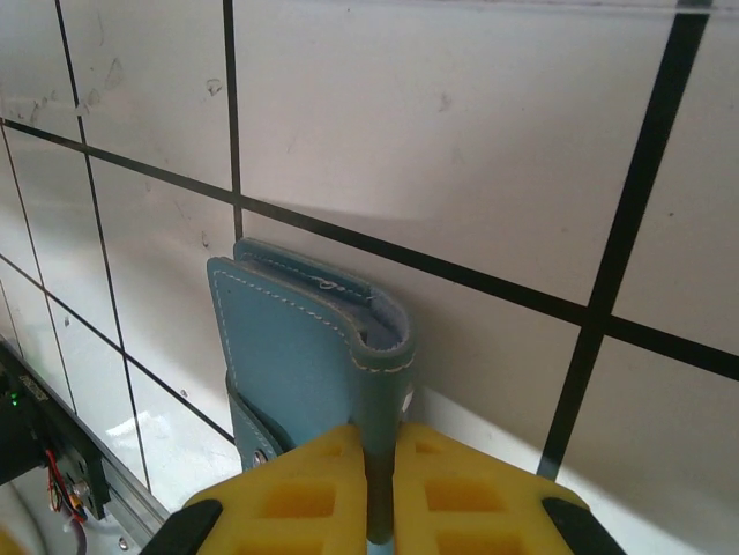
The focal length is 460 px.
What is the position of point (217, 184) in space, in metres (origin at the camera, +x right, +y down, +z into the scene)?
(-0.046, -0.029, 0.137)

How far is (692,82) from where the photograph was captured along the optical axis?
0.204ft

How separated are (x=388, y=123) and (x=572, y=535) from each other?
0.254 ft

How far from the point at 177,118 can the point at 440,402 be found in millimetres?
114

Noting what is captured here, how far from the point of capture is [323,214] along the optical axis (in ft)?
0.371

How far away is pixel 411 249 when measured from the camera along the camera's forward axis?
10.0 centimetres

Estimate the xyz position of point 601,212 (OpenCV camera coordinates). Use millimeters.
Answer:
(38, -11, 74)

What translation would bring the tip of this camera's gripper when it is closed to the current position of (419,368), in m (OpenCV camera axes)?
(0.010, -0.014, 0.016)

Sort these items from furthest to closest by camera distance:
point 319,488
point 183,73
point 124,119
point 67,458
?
point 67,458
point 124,119
point 183,73
point 319,488

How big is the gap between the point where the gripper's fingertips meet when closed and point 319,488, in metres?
0.025

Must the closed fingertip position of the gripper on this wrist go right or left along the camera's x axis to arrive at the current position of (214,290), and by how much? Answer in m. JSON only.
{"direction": "left", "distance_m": 0.043}

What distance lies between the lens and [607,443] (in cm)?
8.5

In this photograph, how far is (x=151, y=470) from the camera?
257 mm

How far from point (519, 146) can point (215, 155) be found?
9.0cm

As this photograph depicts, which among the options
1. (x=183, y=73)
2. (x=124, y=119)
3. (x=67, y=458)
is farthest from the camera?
(x=67, y=458)

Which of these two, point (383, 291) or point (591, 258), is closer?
point (591, 258)

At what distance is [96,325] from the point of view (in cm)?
24.2

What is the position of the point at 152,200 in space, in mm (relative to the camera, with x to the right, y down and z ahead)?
(-78, -30, 164)

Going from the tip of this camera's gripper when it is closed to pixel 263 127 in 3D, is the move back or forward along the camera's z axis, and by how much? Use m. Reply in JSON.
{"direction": "forward", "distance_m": 0.024}

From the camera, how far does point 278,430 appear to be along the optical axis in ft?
0.396

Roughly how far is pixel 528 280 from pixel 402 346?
0.088ft

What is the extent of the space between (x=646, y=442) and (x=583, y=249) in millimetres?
37

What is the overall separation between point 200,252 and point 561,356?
11.9cm

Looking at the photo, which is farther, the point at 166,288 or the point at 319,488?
the point at 166,288

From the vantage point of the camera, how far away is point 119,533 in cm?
34.9

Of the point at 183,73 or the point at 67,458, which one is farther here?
the point at 67,458

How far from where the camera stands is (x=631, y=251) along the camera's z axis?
0.240ft
